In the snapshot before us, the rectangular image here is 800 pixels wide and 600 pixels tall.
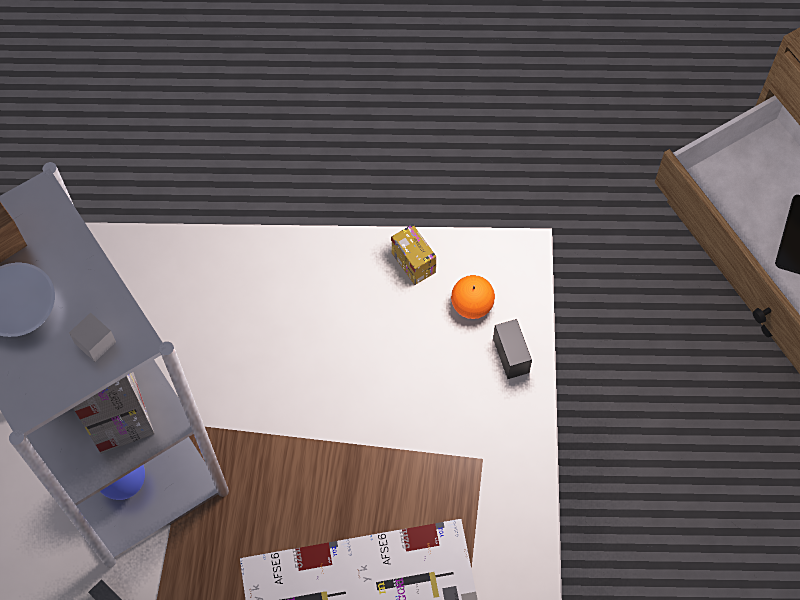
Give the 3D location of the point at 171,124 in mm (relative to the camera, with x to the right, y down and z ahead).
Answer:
(-505, -388, 3322)

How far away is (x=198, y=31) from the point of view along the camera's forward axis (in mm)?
3419

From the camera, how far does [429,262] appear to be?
2.097 metres

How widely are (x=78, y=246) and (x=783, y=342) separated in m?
1.464

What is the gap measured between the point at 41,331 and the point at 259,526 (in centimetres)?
55.1

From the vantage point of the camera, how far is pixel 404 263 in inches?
83.49

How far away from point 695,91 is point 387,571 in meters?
1.742

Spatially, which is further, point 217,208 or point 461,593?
point 217,208

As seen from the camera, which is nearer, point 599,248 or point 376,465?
point 376,465

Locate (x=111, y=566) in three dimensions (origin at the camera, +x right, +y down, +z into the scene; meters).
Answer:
(-0.378, 0.349, 1.970)

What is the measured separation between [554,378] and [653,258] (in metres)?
1.169

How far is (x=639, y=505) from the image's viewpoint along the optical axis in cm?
296.8

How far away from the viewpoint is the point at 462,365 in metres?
2.087

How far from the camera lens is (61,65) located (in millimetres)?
3385

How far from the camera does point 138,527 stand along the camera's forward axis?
198.6cm

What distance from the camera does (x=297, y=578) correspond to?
6.451 ft

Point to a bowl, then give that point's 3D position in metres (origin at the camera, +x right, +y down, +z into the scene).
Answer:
[24, 298], at (-0.390, -0.002, 1.561)

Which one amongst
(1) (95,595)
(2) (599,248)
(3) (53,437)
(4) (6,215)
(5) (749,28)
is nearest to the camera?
(4) (6,215)

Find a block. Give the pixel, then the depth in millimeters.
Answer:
(92, 337), 1515 millimeters
